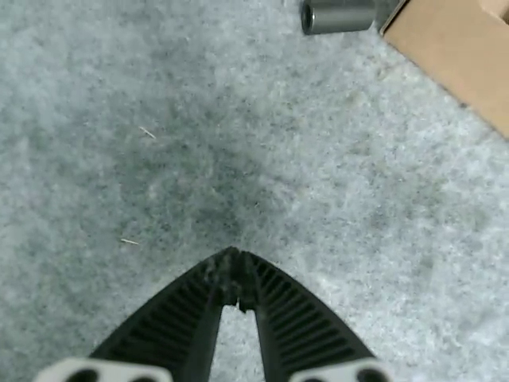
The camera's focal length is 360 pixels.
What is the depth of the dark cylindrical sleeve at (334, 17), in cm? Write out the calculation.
Physical size ~ 3.8 cm
Opposite edges: (301, 17), (374, 17)
Apparent size = 374 - 301 = 73 px
Depth = focal length * physical size / apparent size = 360 * 3.8 / 73 = 18.7 cm
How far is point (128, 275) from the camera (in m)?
0.147
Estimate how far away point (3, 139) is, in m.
0.154
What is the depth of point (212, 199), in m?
0.160
